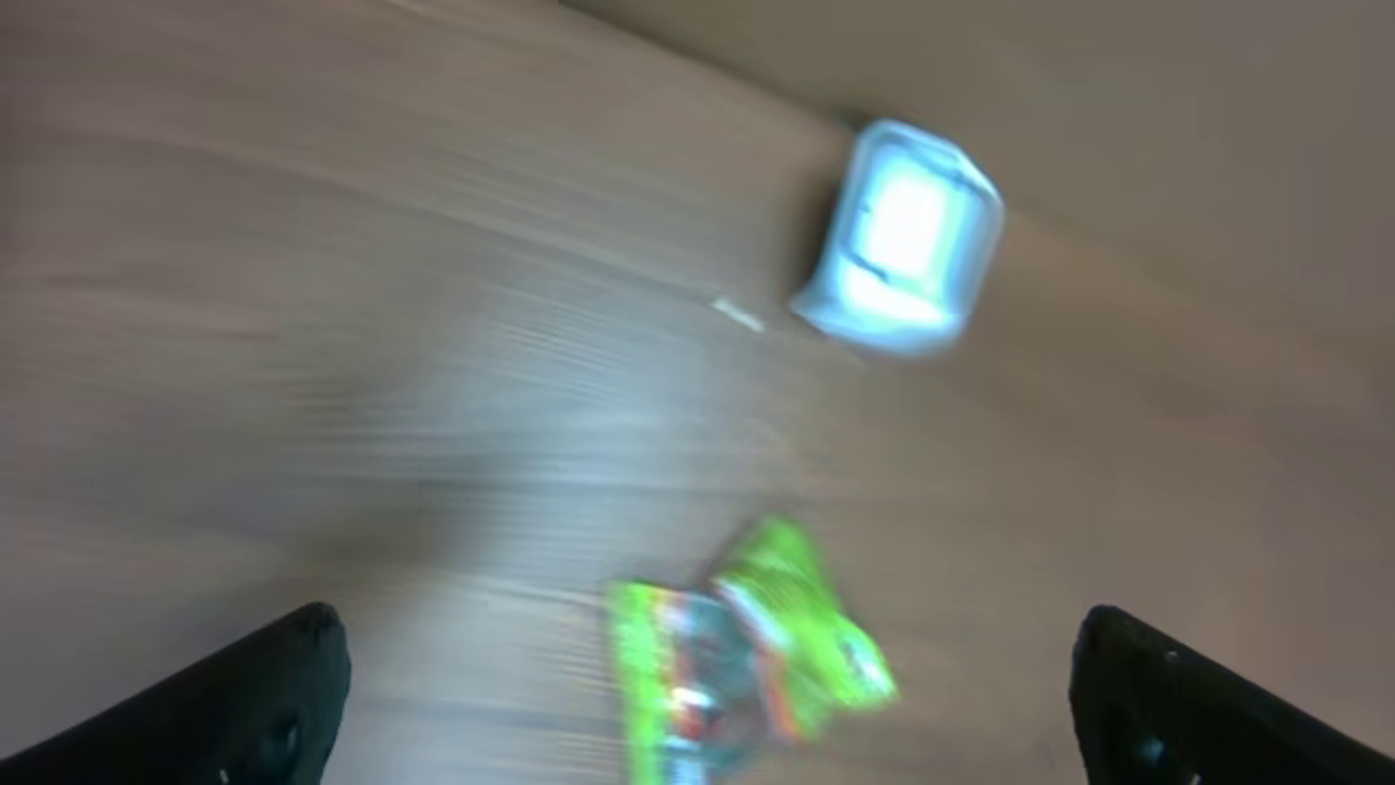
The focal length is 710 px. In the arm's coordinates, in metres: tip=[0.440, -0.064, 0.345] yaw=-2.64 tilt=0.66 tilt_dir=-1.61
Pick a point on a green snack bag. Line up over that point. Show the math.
Green snack bag: pixel (825, 674)
Where the gripper would land: (476, 503)
Offset right in the image ≈ 0.225 m
Offset up in the image ≈ -0.114 m
Image right, in the arm's axes = (cos(yaw), sin(yaw)) = (cos(-2.64), sin(-2.64)) = (-0.877, -0.481)
Image up, in the arm's axes = (-sin(yaw), cos(yaw)) = (0.481, -0.877)
Move = offset right * image right + offset up * image up = 0.225 * (-0.877, -0.481) + (-0.114) * (0.481, -0.877) = (-0.252, -0.008) m
Target = tip + move = (0.440, -0.064) + (-0.252, -0.008) = (0.188, -0.072) m
Distance to move = sqrt((-0.252)^2 + (-0.008)^2) = 0.252 m
Lined up before moving (within 0.02 m)? 0.252 >= 0.02, so no
